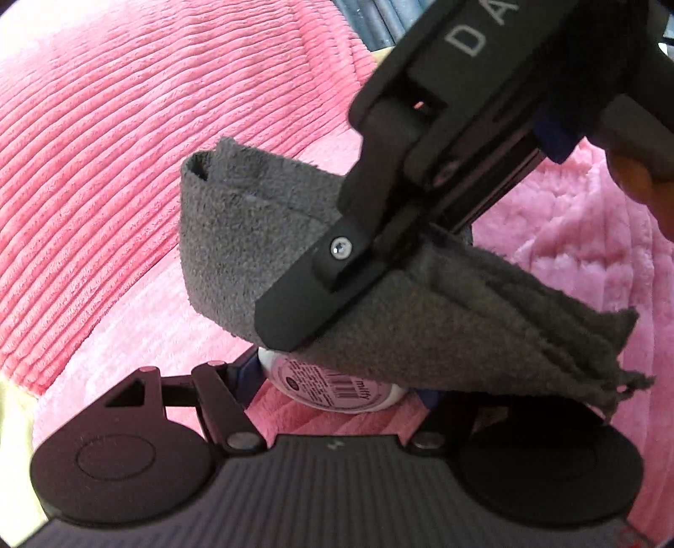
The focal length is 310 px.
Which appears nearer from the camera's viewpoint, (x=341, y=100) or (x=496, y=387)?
(x=496, y=387)

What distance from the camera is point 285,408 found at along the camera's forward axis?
0.547 ft

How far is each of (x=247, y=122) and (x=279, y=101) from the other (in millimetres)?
83

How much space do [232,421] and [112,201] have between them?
0.406 meters

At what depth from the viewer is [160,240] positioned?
400 millimetres

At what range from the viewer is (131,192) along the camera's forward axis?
13.73 inches

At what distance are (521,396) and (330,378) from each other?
69mm

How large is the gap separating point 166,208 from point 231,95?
0.683 feet

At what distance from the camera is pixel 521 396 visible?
70mm

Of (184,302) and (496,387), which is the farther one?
(184,302)

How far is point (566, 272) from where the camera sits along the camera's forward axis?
0.163 m

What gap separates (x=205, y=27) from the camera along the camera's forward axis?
358 mm

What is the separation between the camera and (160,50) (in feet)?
1.049

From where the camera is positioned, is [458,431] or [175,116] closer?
[458,431]

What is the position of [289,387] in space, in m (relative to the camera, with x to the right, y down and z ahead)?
(-0.021, 0.044, 0.124)

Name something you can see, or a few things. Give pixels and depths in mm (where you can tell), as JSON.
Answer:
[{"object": "cloth", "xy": [421, 312]}, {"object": "white bottle", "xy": [337, 390], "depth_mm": 119}]

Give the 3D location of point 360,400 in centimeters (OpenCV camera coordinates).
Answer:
(0.8, 4.8, 12.0)

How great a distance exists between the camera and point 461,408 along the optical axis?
0.074 meters
